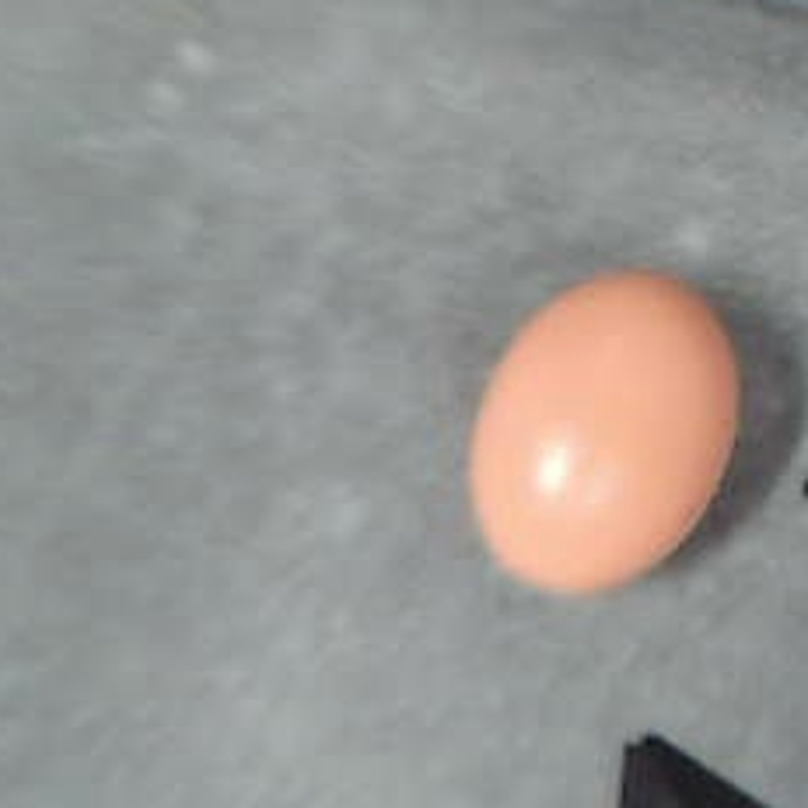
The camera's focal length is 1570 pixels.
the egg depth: 10.4 in
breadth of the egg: 1.7 in
